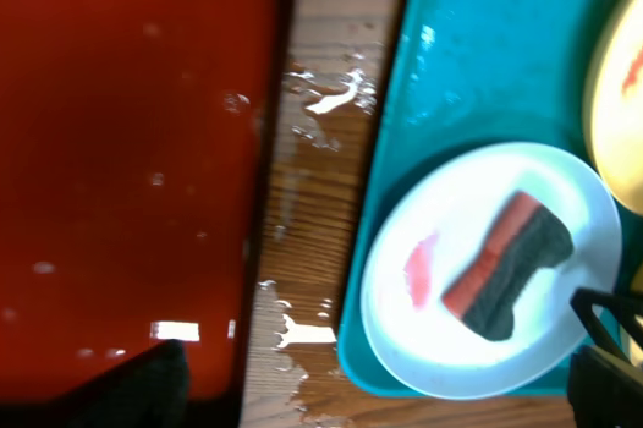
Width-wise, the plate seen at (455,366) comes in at 188 mm.
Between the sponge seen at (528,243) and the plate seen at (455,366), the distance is 113 mm.
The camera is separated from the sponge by 248 mm.
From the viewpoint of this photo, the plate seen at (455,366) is 298 mm away.
